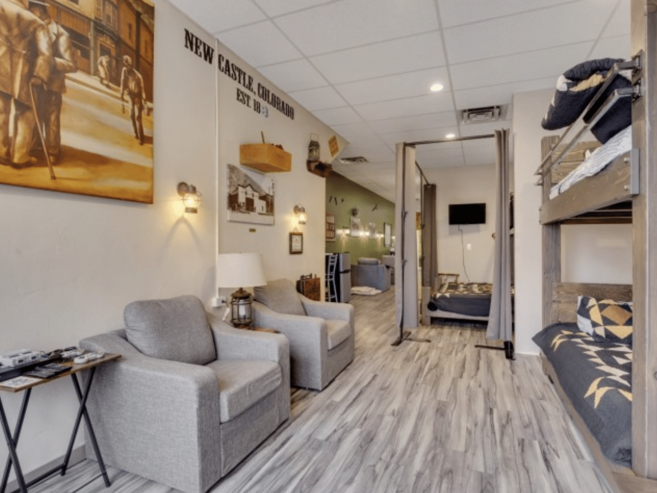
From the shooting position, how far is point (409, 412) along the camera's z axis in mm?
2641

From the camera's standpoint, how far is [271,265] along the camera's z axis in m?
3.90

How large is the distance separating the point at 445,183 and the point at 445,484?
6.44 m

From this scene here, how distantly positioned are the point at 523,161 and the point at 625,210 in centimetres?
147

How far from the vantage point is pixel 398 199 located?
451 cm

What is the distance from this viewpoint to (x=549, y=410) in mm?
2618

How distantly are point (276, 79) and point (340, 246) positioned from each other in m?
5.20

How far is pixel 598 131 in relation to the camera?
1.75 meters

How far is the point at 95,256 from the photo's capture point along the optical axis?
2.14 metres

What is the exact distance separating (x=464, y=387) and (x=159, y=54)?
3.59m

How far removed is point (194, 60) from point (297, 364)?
2.65 m

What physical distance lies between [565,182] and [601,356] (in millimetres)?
1184

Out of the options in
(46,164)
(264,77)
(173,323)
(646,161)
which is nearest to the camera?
(646,161)

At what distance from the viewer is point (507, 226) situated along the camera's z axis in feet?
12.8

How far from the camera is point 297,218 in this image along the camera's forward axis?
4.40 meters

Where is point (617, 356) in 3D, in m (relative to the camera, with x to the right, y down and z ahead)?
(1.88, 0.72, 2.25)

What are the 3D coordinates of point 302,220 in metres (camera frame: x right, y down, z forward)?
(-0.33, -0.33, 4.45)

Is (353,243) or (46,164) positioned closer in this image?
(46,164)

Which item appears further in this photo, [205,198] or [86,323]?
[205,198]

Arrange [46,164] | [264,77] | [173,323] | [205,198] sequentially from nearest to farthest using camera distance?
[46,164], [173,323], [205,198], [264,77]

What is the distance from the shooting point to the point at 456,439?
89.1 inches

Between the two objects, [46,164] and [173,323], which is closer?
[46,164]

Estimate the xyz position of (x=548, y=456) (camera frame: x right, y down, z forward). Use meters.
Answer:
(1.30, 1.24, 2.06)
